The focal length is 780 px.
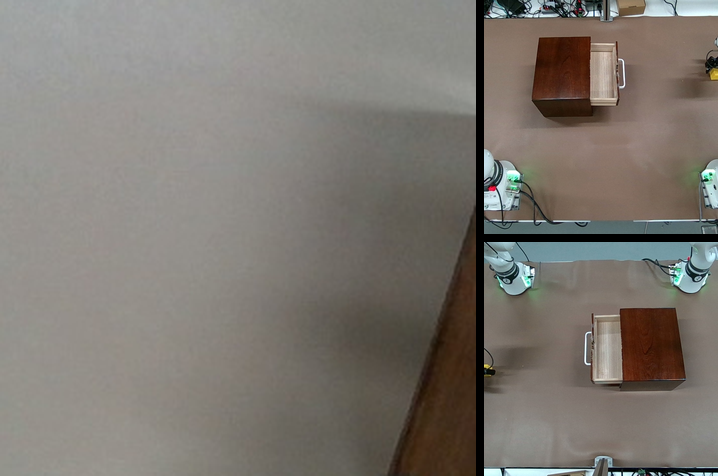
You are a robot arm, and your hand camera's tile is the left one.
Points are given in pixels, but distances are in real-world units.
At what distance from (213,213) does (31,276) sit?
16.1 centimetres

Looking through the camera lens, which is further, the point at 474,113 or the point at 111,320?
the point at 111,320

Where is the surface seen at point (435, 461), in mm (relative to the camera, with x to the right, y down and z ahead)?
(137, 156, 553)

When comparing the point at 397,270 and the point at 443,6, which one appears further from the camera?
the point at 397,270

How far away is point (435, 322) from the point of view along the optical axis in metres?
0.627

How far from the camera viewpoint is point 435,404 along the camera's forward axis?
0.587 meters

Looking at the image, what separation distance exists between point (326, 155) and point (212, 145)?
0.291 ft

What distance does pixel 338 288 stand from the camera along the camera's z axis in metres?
0.625

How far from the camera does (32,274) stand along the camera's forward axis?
2.085 ft

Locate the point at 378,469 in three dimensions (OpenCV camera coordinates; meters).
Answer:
(0.116, 0.191, 0.656)

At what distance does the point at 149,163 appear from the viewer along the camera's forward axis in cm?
61.2

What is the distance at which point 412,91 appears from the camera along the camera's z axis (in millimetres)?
590

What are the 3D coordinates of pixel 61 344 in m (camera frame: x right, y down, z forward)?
(-0.148, 0.089, 0.647)

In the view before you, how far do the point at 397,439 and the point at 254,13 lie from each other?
0.360 meters

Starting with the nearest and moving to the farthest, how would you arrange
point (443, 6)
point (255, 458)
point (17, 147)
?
1. point (443, 6)
2. point (17, 147)
3. point (255, 458)

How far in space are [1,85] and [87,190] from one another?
0.350 feet

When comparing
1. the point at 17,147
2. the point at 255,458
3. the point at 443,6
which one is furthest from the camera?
the point at 255,458

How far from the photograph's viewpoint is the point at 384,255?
61.7cm

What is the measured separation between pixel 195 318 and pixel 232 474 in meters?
0.141

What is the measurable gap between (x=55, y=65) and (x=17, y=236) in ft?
0.466

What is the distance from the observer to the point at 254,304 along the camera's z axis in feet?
2.072

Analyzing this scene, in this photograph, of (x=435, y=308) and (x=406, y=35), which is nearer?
(x=406, y=35)

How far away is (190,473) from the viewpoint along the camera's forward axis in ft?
2.183
